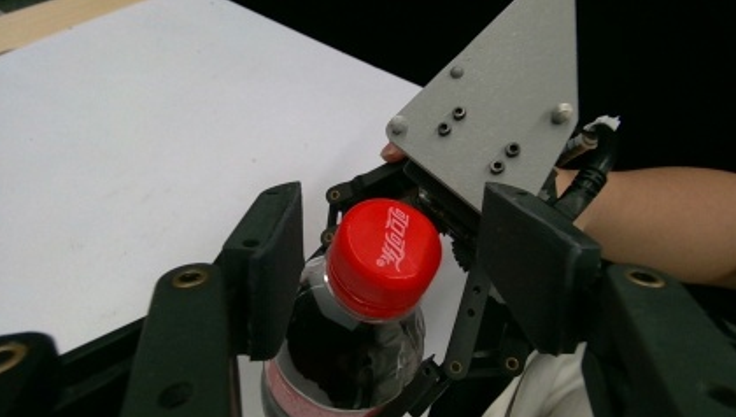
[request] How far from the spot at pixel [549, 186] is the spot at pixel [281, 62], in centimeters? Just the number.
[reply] 40.0
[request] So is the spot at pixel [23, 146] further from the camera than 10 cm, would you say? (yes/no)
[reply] Yes
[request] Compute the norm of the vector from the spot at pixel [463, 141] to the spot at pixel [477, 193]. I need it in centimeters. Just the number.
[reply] 1.8
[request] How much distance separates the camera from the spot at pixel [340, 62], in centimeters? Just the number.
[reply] 50.3
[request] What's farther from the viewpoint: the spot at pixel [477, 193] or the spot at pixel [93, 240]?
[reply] spot at pixel [93, 240]
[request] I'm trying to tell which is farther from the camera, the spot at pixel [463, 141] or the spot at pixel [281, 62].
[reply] spot at pixel [281, 62]
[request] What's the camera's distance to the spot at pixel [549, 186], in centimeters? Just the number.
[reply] 15.8
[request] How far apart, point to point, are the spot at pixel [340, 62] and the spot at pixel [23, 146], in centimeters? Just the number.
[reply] 34.5
